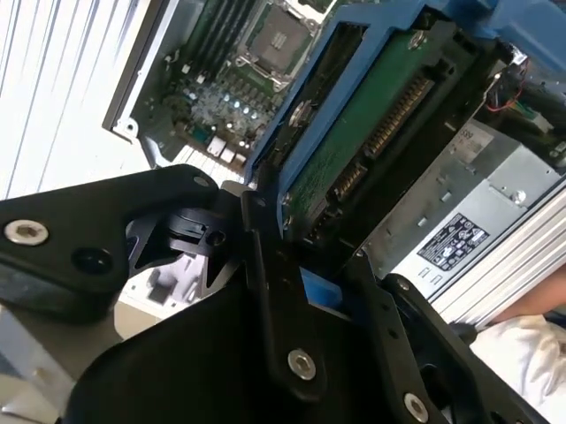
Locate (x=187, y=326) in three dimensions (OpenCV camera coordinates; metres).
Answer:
(-0.019, 0.024, 0.071)

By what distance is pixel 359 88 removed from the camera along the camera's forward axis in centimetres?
11.8

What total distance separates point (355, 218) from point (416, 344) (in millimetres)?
42

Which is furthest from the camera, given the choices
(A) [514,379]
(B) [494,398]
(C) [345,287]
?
(A) [514,379]

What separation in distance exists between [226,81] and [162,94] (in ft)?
0.275

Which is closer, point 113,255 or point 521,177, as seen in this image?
point 113,255

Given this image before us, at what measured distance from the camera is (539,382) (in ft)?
2.514

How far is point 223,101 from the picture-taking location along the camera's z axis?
46.5cm

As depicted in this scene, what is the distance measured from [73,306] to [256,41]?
1.415ft

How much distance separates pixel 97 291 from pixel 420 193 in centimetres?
43.0

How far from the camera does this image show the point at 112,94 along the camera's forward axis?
0.316m

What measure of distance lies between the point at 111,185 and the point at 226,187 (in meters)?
0.043

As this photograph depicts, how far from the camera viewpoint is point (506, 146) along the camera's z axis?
13.80 inches

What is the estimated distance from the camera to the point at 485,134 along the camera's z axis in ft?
1.271

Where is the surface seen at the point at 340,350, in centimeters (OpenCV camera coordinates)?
(1.5, 3.5, 8.6)

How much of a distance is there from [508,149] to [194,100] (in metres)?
0.373

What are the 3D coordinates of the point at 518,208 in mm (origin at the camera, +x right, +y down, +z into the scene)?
(250, -2, 366)

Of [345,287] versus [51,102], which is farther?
[51,102]

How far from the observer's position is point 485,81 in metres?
0.090

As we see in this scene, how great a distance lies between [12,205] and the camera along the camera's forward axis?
0.070m

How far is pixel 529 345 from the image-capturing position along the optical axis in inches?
30.49

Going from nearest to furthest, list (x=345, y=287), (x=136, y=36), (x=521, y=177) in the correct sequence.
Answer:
(x=345, y=287) → (x=136, y=36) → (x=521, y=177)

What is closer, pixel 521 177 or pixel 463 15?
pixel 463 15
